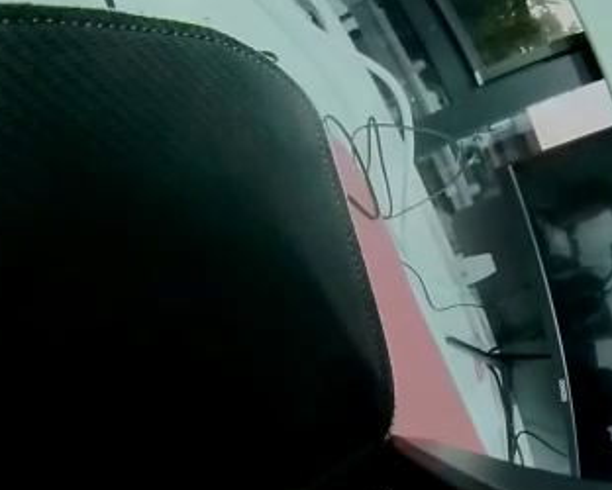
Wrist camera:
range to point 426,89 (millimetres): 666
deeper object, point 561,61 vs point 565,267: point 561,61
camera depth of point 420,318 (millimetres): 239
